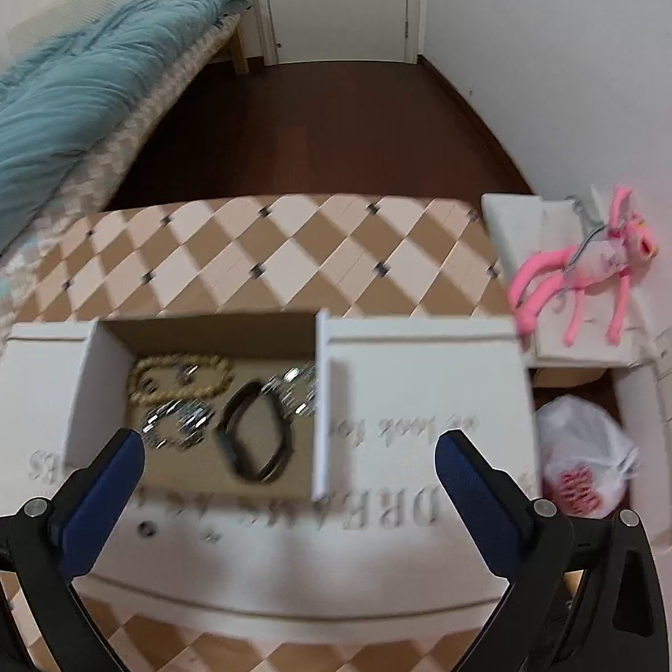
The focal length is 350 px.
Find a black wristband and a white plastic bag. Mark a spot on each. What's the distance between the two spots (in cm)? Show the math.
Black wristband: pixel (239, 460), depth ≈ 24.8 cm
White plastic bag: pixel (574, 444), depth ≈ 48.4 cm
Offset across the image ≈ 60.1 cm
Depth offset = 48.4 − 24.8 = 23.6 cm
Straight-line distance = √(offset across the image² + depth offset²) = √(60.1² + 23.6²) = 64.6 cm
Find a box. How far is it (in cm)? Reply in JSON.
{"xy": [59, 393], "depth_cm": 30.0}
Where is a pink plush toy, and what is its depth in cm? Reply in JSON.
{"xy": [587, 264], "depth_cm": 52.1}
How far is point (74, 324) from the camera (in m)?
0.339
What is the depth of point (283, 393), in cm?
27.7
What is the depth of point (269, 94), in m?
1.460
